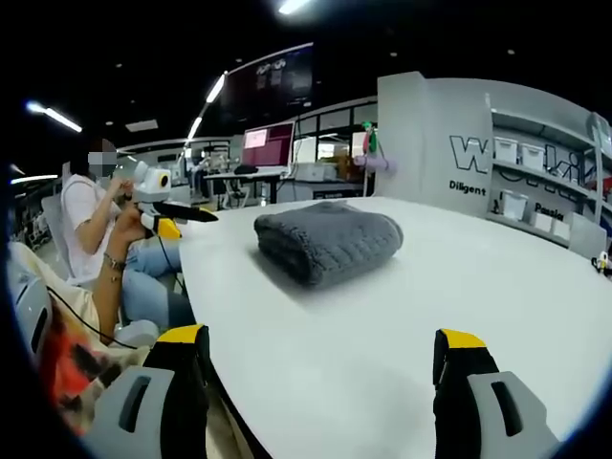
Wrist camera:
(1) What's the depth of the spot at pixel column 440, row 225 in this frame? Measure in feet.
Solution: Close to 1.9 feet.
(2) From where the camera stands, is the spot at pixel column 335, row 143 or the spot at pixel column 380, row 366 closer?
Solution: The nearer one is the spot at pixel column 380, row 366.
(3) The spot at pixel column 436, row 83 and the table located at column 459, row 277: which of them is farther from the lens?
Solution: I think the spot at pixel column 436, row 83.
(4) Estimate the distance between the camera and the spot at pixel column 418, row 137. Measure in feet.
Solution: The camera is 7.5 feet from the spot at pixel column 418, row 137.
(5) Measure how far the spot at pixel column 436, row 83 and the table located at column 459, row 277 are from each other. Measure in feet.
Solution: Around 10.2 feet.
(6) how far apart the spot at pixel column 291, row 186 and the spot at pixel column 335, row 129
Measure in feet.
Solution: I'd say 8.1 feet.
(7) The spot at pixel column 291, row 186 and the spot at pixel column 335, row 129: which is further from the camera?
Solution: That would be the spot at pixel column 335, row 129.
